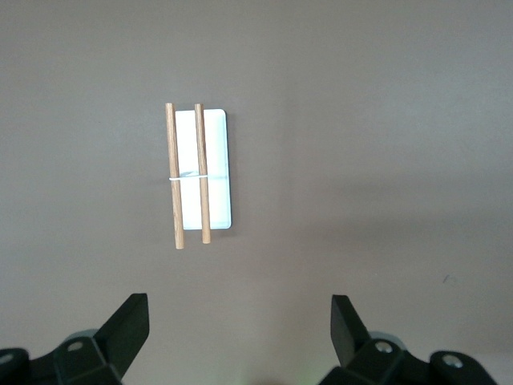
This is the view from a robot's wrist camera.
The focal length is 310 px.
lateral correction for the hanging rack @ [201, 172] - Left
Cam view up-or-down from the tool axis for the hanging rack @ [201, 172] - Up
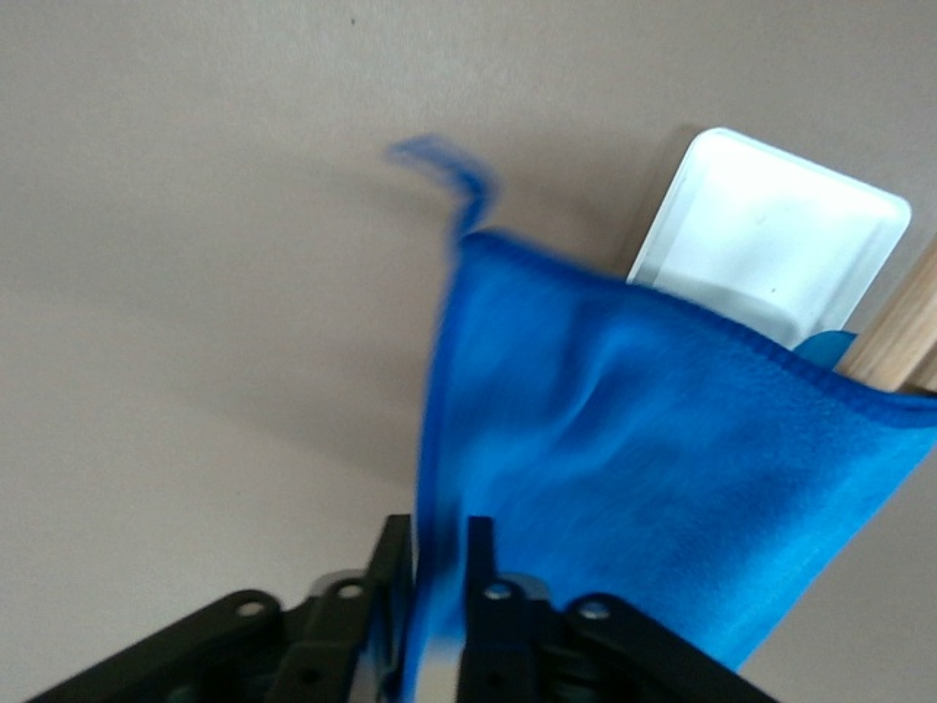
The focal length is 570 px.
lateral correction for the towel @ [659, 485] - Right
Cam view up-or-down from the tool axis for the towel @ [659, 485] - Up
